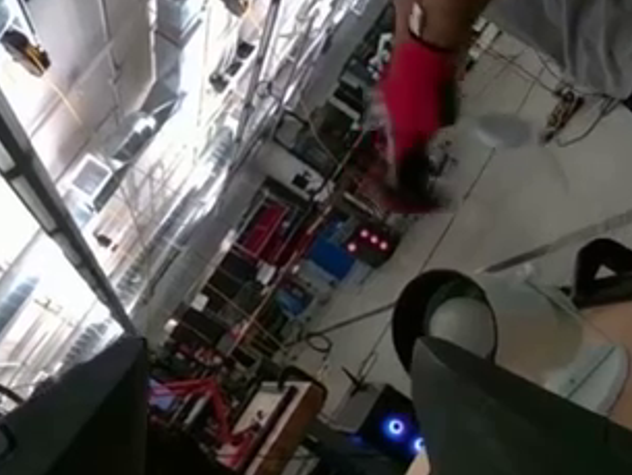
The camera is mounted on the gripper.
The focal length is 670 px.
Input: How far back from the lens is the point at <15, 370> (m)? Leave out the unit.
Output: 4.82
Input: Quick one: depth of the point at <173, 322> (m)? Leave out the unit.
Output: 5.02
Input: Does the gap between the lens and the point at <351, 272> exceed 2.9 m?
Output: Yes.
Input: The point at <15, 370> from the point at <158, 249>, distance (m)? Leave out the unit.
Output: 1.41
Input: Need depth of the point at <162, 440> from the camera. (Unit: m) Leave out the unit.
Output: 0.61
Input: What is the depth value of the point at <494, 322> (m)? Leave out the unit.
Output: 0.62
Input: distance the point at <351, 272> and the point at <340, 57>
(Unit: m) Leave out the unit.
Output: 1.67
